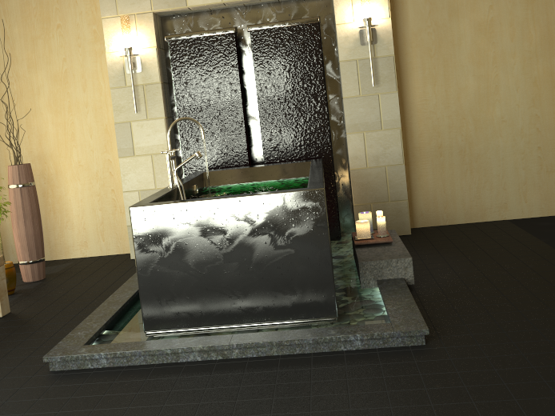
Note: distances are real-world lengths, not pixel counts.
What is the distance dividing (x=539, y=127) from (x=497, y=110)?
39 cm

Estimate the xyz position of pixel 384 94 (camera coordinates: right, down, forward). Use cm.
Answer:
(90, -97, 602)

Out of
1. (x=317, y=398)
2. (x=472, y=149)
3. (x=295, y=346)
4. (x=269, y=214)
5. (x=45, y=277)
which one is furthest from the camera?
(x=472, y=149)

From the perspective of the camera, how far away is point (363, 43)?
5954 millimetres

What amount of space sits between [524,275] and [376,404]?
6.74 feet

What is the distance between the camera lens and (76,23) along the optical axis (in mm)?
6403

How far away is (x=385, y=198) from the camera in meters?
6.14

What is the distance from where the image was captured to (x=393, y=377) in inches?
122

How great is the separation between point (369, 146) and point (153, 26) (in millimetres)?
2135

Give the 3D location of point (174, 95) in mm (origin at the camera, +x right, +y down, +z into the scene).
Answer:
(-901, -985, 6138)

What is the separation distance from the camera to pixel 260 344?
11.4 feet

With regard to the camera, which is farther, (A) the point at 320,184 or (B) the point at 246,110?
(B) the point at 246,110

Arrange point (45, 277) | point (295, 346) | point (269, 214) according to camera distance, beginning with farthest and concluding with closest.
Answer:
point (45, 277) > point (269, 214) > point (295, 346)

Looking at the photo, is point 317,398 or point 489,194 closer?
point 317,398

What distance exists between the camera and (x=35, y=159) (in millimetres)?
6606

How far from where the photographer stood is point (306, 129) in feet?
20.1

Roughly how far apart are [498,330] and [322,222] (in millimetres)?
1010

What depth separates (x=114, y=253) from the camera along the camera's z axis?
21.9 ft

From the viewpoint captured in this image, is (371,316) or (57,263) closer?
(371,316)

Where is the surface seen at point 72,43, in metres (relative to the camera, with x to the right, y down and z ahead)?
(-1.91, -1.53, 6.43)

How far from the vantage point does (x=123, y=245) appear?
667cm

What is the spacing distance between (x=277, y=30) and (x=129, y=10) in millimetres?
1304

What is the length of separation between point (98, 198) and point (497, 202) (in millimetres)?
3640
